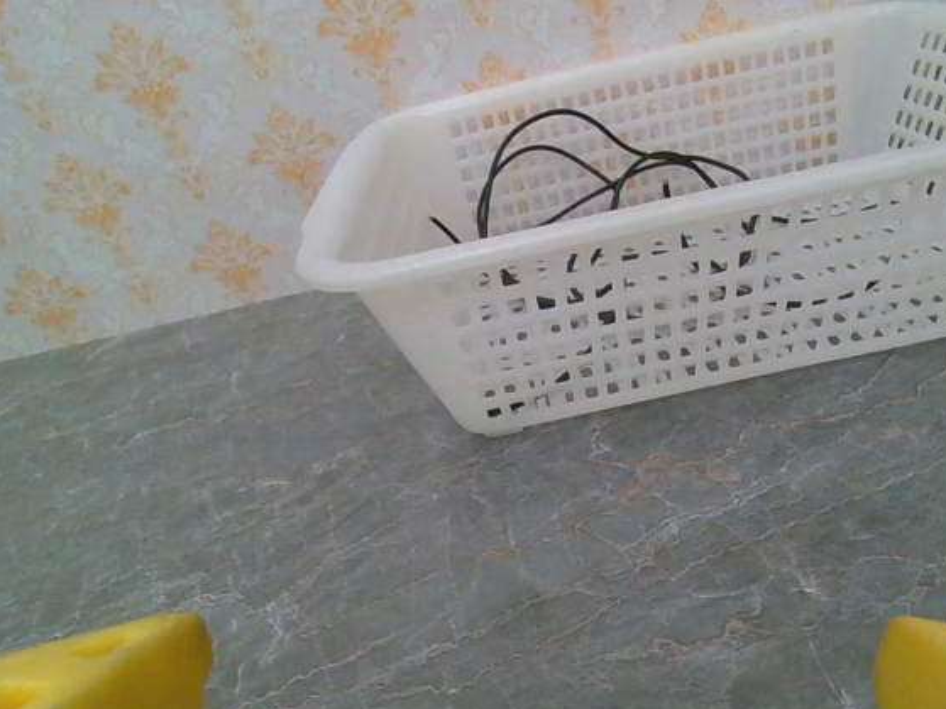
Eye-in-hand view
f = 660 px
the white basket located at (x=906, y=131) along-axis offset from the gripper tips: 362 millimetres
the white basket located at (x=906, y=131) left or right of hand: right
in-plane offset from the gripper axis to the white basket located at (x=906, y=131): 220 millimetres to the right / 46 millimetres up
